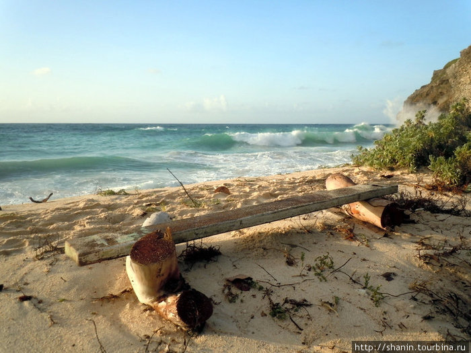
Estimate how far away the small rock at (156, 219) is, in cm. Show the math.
Endpoints: (142, 223), (171, 218)
Actual size: about 28.3 cm
Apparent size = sqrt((171 - 142)^2 + (223 - 218)^2) = 29 px
Focal length: about 310 px
Distance from the camera = focal length * actual size / apparent size = 310 * 28.3 / 29 = 302.5 cm
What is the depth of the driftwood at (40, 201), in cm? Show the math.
Endpoints: (28, 198), (53, 193)
Actual size: about 40.6 cm
Apparent size = sqrt((53 - 28)^2 + (198 - 193)^2) = 25 px
Distance from the camera = focal length * actual size / apparent size = 310 * 40.6 / 25 = 503.4 cm
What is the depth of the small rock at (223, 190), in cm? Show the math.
Endpoints: (213, 191), (230, 193)
Actual size: about 27.4 cm
Apparent size = sqrt((230 - 213)^2 + (193 - 191)^2) = 17 px
Distance from the camera = focal length * actual size / apparent size = 310 * 27.4 / 17 = 499.6 cm
